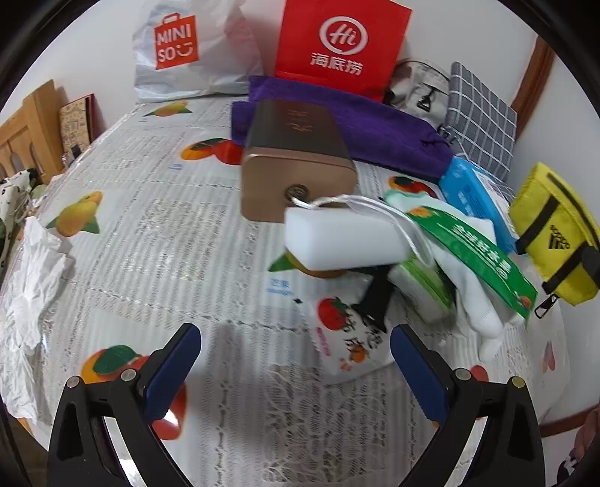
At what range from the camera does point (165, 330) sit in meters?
0.12

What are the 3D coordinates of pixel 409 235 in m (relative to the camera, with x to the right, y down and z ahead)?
(0.074, -0.016, 0.138)

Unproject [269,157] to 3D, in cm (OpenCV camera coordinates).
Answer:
(-1.7, -6.4, 13.5)

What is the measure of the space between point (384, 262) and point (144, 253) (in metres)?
0.17

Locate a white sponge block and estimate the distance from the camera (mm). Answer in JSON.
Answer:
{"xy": [345, 240], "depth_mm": 131}

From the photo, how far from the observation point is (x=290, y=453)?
9.7cm

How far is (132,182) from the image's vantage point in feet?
0.60

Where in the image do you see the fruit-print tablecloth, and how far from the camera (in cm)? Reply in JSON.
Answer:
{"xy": [150, 232], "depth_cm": 15.7}

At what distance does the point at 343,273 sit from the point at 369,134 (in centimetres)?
17.9

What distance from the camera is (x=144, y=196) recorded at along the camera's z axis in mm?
176

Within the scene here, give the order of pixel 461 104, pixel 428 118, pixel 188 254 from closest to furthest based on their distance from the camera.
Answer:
pixel 188 254 < pixel 461 104 < pixel 428 118

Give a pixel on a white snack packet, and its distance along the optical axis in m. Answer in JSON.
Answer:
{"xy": [349, 341], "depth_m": 0.141}

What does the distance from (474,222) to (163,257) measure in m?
0.24

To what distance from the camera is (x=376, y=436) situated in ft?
0.35

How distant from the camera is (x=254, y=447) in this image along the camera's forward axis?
9.6 centimetres

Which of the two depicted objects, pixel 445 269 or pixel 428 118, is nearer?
pixel 445 269

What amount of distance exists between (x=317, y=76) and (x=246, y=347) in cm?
45.8

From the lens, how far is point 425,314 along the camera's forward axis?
14.8cm

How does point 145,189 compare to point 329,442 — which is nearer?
point 329,442

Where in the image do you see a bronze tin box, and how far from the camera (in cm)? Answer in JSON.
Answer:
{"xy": [296, 165], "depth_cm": 14.1}

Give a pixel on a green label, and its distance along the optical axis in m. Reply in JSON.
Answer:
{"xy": [469, 255], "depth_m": 0.124}

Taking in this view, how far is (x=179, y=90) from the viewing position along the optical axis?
286 millimetres
